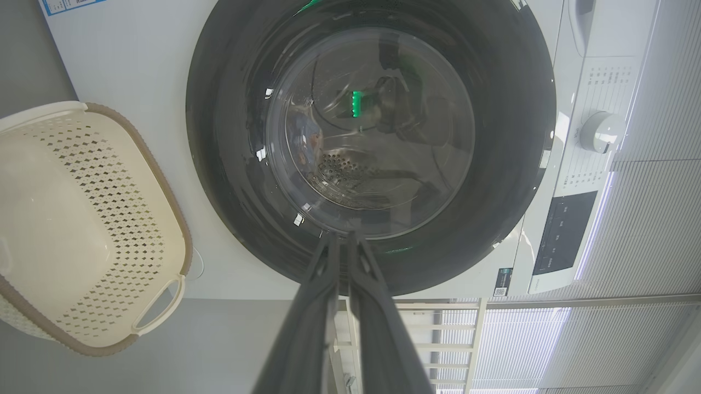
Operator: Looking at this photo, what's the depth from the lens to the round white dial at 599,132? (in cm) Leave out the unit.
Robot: 36.6
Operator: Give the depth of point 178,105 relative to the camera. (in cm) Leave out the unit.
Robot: 38.3
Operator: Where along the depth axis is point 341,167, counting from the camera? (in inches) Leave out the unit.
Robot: 16.7
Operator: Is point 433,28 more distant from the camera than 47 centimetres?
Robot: no
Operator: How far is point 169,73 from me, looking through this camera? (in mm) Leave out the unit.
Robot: 366
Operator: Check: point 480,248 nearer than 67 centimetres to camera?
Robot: yes
